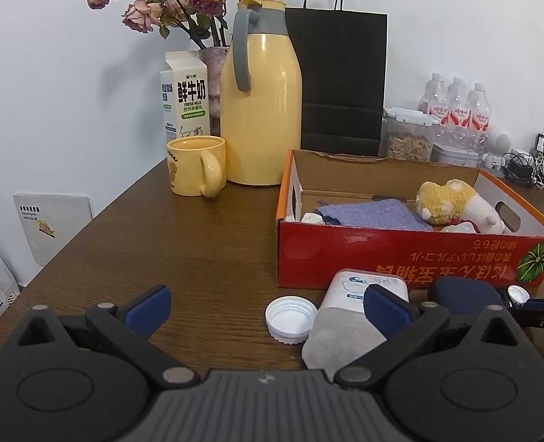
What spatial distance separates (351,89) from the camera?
54.5cm

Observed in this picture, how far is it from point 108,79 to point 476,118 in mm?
959

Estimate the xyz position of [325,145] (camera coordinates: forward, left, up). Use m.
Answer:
(0.603, -0.110, 0.154)

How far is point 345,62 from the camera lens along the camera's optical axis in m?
0.524

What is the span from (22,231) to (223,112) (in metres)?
1.096

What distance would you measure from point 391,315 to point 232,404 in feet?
0.268

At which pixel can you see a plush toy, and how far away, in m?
(452, 205), 0.360 m

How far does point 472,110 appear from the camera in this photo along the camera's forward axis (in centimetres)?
59.3

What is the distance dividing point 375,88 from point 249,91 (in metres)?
0.272

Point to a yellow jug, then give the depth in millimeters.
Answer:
(262, 103), 439 millimeters

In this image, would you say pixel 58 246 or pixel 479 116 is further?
pixel 58 246

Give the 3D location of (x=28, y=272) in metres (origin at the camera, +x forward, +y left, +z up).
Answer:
(1.058, 1.134, -0.251)

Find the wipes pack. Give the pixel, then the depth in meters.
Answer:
[351,318], 0.177 meters

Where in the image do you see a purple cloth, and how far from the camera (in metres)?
[371,213], 0.402 metres

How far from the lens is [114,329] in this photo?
0.076 m

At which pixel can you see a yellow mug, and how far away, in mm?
(195, 165), 435 mm

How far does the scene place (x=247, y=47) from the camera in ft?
1.338

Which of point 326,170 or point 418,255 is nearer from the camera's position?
point 418,255

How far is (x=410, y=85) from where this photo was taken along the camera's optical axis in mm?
624

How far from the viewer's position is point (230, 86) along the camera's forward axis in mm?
436

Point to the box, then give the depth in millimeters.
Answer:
[411, 261], 248 millimeters

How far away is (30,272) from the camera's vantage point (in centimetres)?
105.6

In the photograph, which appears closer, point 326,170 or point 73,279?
point 73,279
